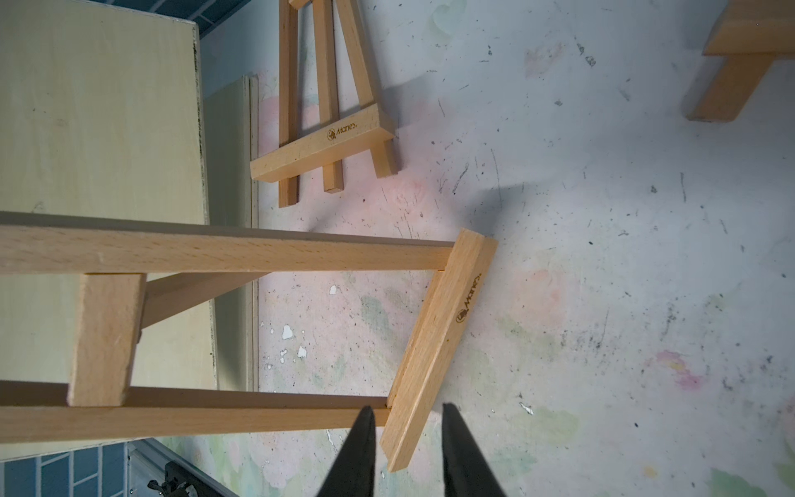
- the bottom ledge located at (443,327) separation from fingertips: 11.7 cm
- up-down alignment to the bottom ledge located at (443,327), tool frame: 4.9 cm down
